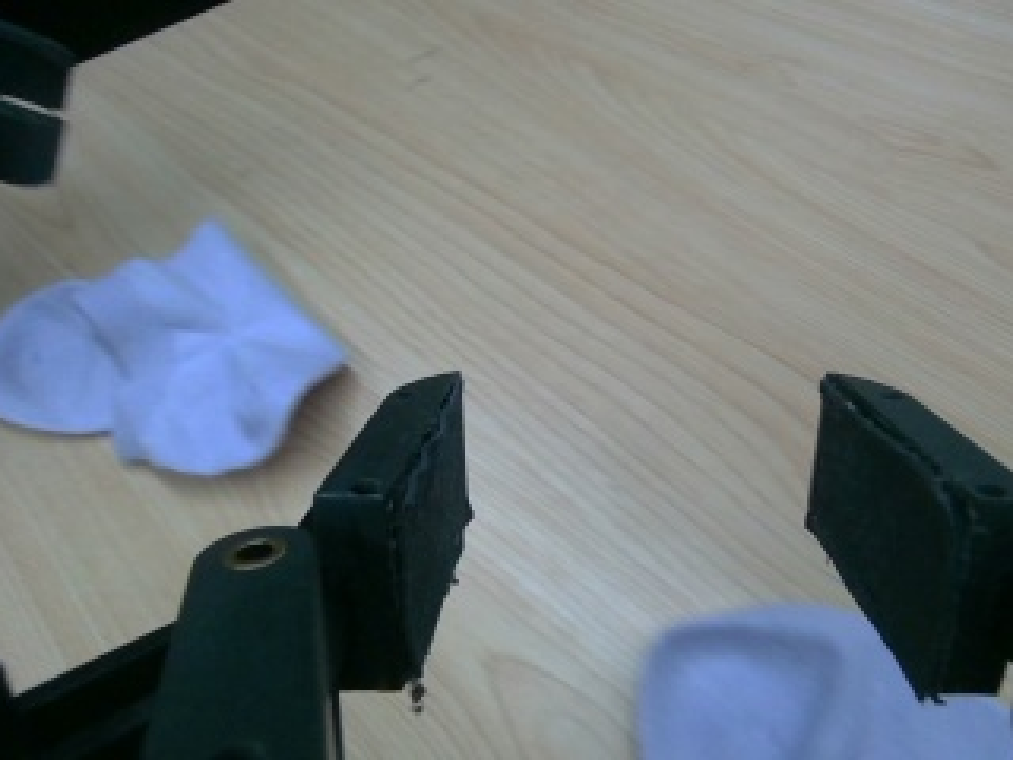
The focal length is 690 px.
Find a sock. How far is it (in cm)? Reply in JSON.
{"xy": [163, 359], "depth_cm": 23.0}
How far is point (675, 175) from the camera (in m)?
0.292
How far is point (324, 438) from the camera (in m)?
0.219
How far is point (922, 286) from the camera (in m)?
0.246
